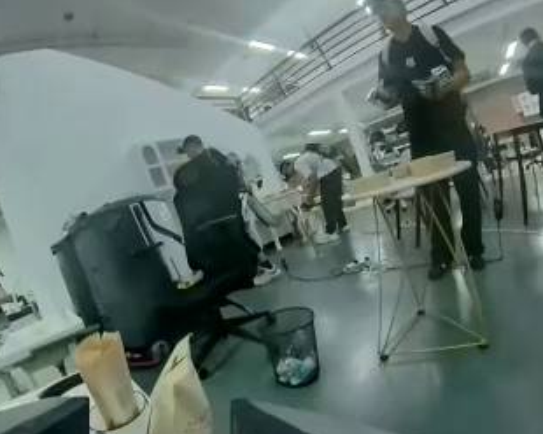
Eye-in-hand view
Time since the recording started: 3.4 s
I want the one farther from the camera, the spot at pixel (328, 205) or the spot at pixel (153, 184).

spot at pixel (328, 205)

How far back from the lens is the point at (176, 431)? Give it in m. Just the number.

0.11

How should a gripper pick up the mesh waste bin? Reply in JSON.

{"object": "mesh waste bin", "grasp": "pinch the rim from above", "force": "gentle", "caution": "keep it upright so the contents don't spill"}

As seen in the photo, which lies farther from the camera: the spot at pixel (11, 142) or the spot at pixel (135, 163)?

spot at pixel (135, 163)

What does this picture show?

It shows a tilted view of a large indoor workspace where several people are standing or bending near tables, with a mesh waste bin on the floor.

Range to the spot at pixel (132, 133)? Give it in m. Just the number.

2.96

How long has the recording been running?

3.4 seconds

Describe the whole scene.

This is a bright, open room with a smooth greenish floor, pale walls and a railing along an upper level. People in mostly dark clothes are standing or leaning over near tables, and cables lie on the floor. Closer to the camera are a dark office chair, a mesh bin with rubbish in it and some tan paper-like packaging.

